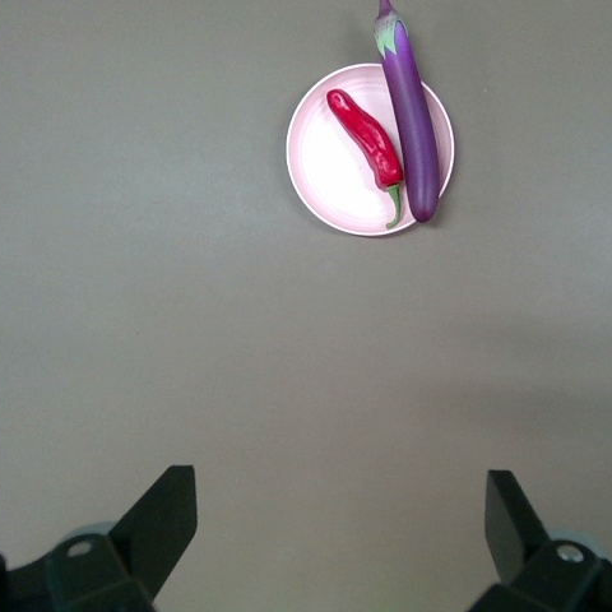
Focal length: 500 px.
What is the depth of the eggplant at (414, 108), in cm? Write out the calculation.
Physical size ≈ 3.8 cm
Edge pixels: (394, 113), (428, 106)
Size in pixels = sqrt((428 - 394)^2 + (113 - 106)^2) = 35 px
Depth = focal length * physical size / size in pixels = 500 * 3.8 / 35 = 54.3 cm
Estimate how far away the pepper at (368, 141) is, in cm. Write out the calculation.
Physical size ≈ 15.2 cm
Edge pixels: (345, 92), (401, 210)
Size in pixels = sqrt((401 - 345)^2 + (210 - 92)^2) = 131 px
Depth = focal length * physical size / size in pixels = 500 * 15.2 / 131 = 58.0 cm
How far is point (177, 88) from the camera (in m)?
0.603
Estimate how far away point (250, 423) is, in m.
0.643
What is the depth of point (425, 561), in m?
0.654
